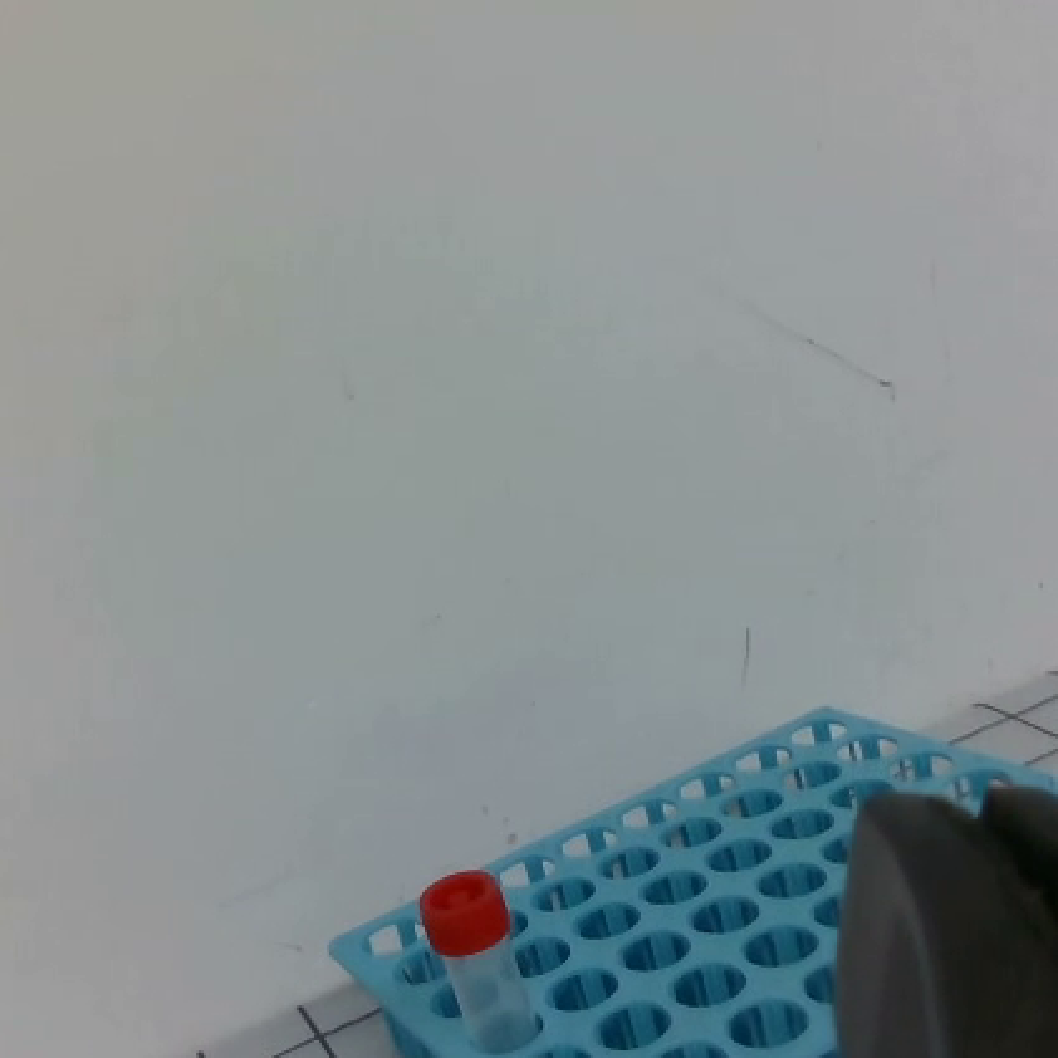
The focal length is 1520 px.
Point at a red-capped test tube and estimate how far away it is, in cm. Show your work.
Pixel: (461, 905)
Opposite edges: (451, 874), (509, 1048)
Apparent span = √((509 − 451)² + (1048 − 874)²) = 183 px
Actual span ≈ 6.3 cm
Distance from the camera = focal length × actual span / apparent span = 1520 × 6.3 / 183 = 52.3 cm
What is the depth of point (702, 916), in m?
0.589
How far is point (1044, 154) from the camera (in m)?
0.793
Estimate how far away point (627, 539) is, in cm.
73.1
